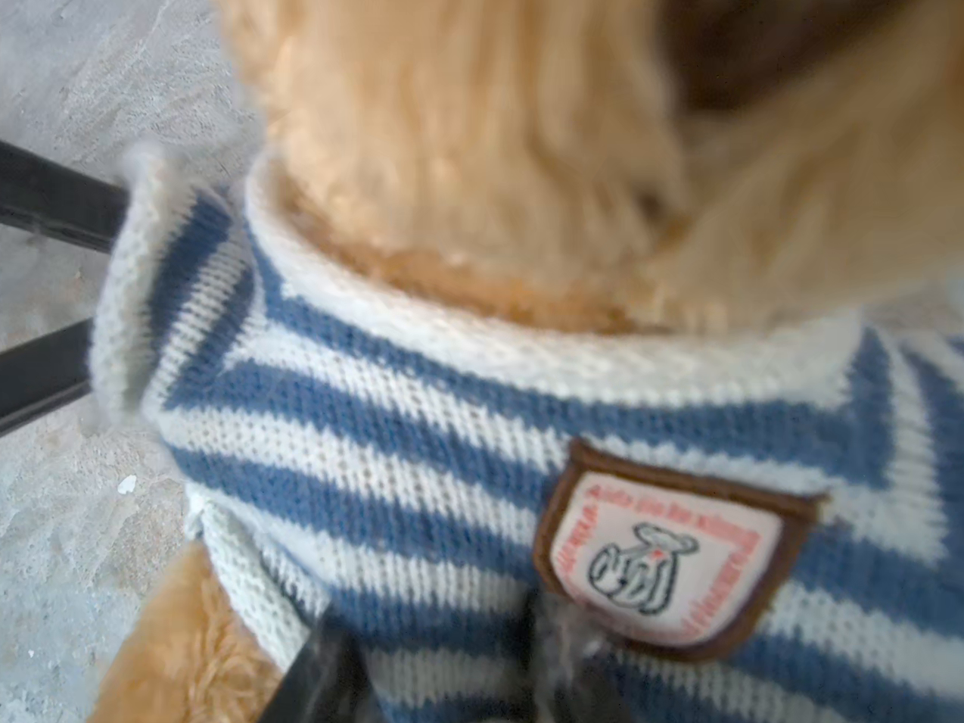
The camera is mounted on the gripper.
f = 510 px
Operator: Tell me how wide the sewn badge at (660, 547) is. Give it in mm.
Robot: Probably around 36 mm.
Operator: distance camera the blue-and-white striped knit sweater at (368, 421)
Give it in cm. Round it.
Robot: Maybe 8 cm.
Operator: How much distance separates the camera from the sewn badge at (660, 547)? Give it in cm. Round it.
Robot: It's 8 cm away.
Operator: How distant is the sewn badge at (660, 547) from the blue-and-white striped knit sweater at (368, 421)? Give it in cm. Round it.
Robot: Roughly 5 cm.
